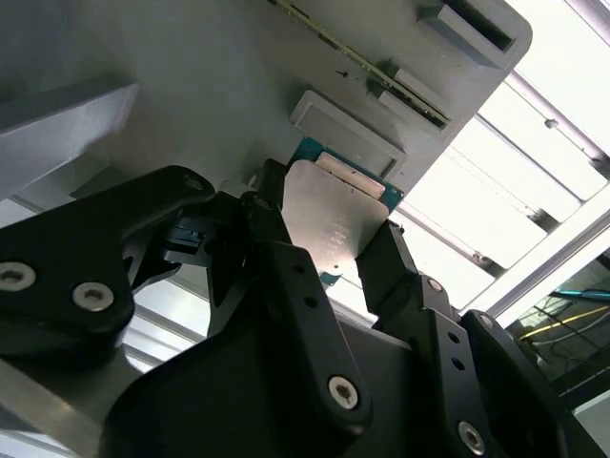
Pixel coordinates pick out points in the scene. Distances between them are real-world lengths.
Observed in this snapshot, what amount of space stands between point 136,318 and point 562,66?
284mm

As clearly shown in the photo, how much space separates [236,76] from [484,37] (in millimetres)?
105

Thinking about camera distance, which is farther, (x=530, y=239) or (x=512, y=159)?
(x=530, y=239)

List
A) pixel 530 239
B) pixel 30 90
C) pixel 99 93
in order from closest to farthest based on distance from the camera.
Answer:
pixel 99 93 < pixel 30 90 < pixel 530 239

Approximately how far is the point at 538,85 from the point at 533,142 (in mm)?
29

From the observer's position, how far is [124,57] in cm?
17.1

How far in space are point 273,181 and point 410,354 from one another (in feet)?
0.244

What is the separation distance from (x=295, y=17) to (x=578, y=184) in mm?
173

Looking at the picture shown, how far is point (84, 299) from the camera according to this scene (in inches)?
2.49

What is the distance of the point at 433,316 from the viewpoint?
10.0 cm

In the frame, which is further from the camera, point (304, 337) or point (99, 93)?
point (99, 93)

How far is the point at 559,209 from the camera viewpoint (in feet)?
0.693

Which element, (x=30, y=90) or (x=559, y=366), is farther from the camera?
(x=559, y=366)

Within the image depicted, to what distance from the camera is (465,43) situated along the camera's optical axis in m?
0.151

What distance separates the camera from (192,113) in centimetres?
18.3

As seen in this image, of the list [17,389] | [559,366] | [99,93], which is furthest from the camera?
[559,366]

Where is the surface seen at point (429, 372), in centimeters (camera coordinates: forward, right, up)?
(8.2, 2.7, -3.2)

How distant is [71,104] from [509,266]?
23.9 centimetres

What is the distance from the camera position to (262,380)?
6.9cm

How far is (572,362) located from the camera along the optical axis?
1406 millimetres

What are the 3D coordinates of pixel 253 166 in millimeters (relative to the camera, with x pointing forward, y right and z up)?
(195, -26, 31)

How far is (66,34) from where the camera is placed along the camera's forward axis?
0.550 feet

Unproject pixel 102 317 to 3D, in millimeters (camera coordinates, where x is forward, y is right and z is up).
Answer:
(62, -33, -15)
